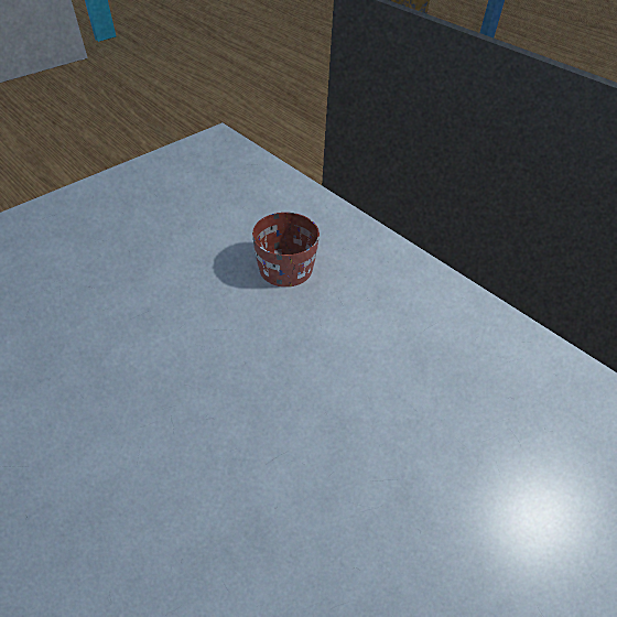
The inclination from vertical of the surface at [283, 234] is 6 degrees.
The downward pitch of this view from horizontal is 48 degrees.
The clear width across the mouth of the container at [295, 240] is 9.0 centimeters.
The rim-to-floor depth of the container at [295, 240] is 6.4 centimeters.
